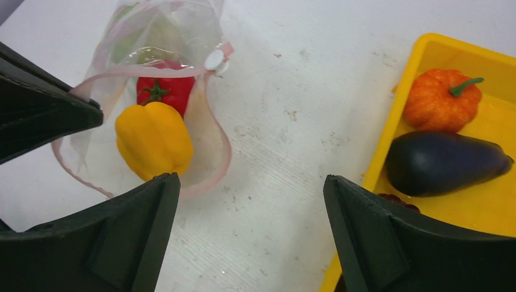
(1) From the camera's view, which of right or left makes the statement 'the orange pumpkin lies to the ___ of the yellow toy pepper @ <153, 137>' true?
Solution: right
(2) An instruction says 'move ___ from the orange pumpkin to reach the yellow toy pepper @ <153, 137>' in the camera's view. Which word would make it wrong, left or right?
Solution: right
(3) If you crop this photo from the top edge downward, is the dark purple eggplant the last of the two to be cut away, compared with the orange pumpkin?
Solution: yes
